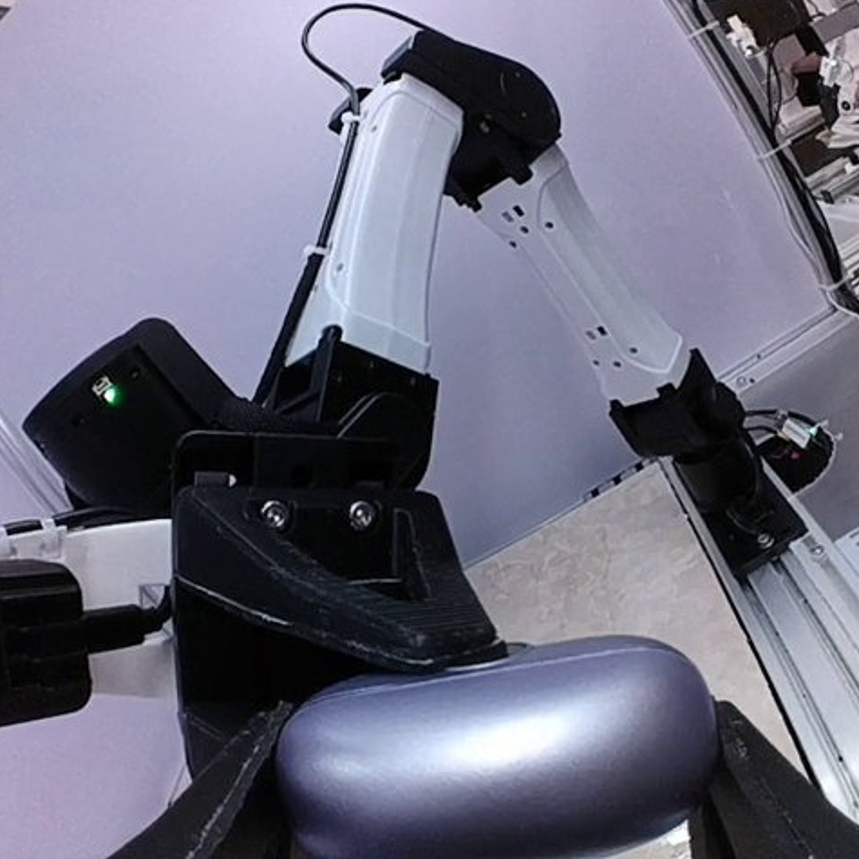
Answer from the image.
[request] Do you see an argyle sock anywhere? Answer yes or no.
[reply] No.
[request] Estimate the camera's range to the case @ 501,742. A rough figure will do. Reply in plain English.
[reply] Depth: 3 in.
